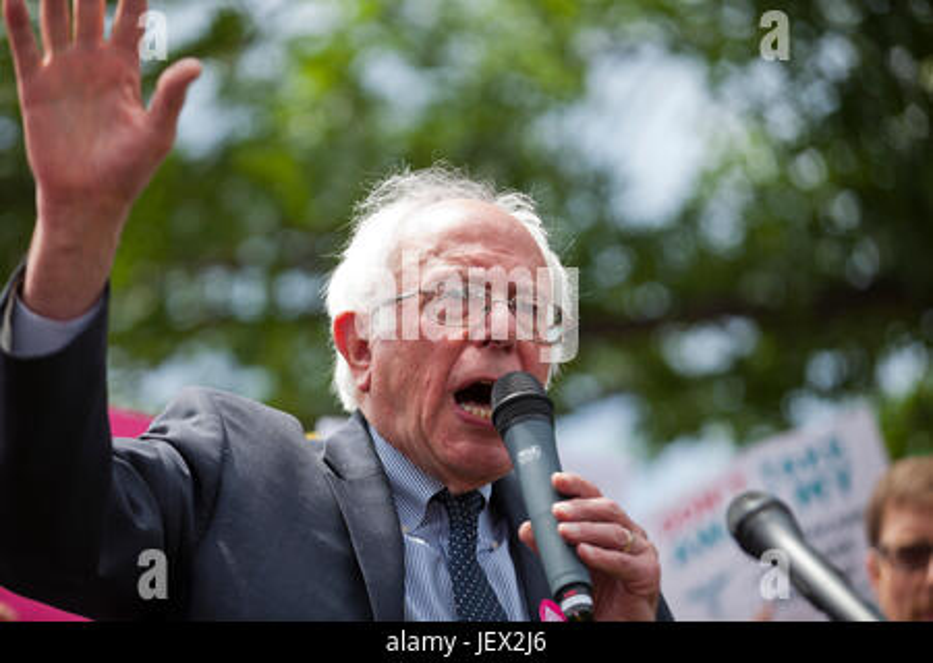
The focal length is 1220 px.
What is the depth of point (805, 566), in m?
2.730
